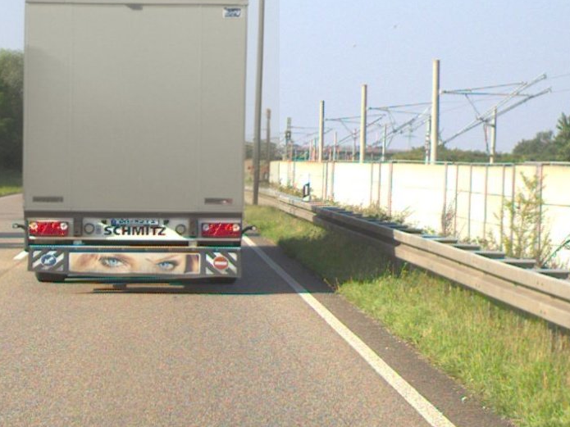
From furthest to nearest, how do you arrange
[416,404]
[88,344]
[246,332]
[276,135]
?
[276,135] → [246,332] → [88,344] → [416,404]

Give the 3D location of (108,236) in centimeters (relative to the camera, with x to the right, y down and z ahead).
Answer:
(-189, 24, 3000)

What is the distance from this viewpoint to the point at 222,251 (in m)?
30.0

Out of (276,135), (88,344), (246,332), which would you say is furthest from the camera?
(276,135)

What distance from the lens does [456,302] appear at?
25.8 metres

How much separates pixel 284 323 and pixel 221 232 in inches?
210

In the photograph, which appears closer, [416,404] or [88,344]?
[416,404]

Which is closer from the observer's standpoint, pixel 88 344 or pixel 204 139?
pixel 88 344

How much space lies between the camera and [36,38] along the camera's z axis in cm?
2969

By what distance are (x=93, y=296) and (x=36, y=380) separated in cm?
1060

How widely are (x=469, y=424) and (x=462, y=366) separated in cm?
384

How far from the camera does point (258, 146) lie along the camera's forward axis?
2988cm

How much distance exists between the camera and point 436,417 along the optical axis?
53.3 feet

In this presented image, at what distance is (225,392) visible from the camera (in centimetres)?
1772

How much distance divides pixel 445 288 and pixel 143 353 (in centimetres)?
811

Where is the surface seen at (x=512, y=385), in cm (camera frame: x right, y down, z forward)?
(137, 103, 1704)

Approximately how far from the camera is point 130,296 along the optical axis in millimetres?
28880

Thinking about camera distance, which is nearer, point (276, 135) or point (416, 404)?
point (416, 404)

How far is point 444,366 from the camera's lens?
20.1 metres

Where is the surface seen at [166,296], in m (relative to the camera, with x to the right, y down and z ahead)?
(-1.21, 0.85, 28.93)

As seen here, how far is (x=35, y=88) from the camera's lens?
29.5 metres

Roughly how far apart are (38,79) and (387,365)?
33.7 ft

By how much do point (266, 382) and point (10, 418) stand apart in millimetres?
2933
